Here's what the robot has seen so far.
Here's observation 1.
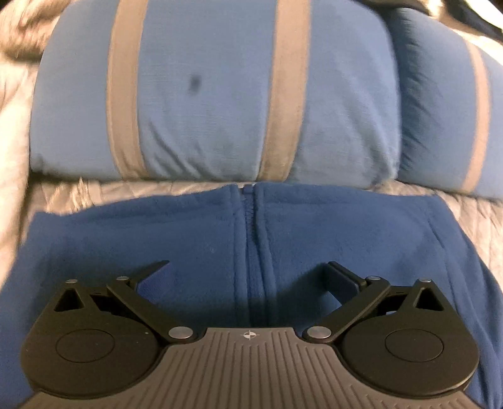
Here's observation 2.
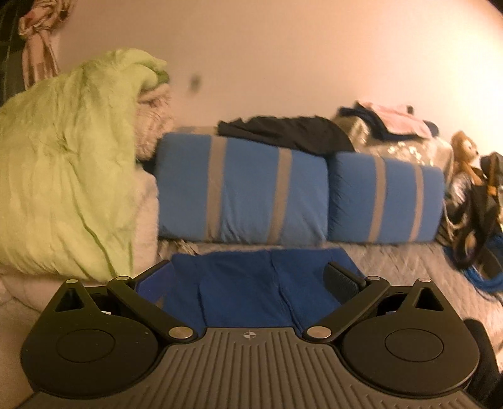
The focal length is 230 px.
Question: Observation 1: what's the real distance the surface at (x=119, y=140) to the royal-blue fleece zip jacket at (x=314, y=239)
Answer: 24.9 centimetres.

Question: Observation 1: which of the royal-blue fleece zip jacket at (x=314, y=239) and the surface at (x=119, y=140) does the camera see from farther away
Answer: The surface at (x=119, y=140).

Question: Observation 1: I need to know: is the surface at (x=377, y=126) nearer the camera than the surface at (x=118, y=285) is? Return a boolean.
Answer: False

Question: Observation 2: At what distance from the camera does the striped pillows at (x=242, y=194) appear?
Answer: 66.1 centimetres.

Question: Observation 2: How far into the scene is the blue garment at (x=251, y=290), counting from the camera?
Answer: 51.3 centimetres.

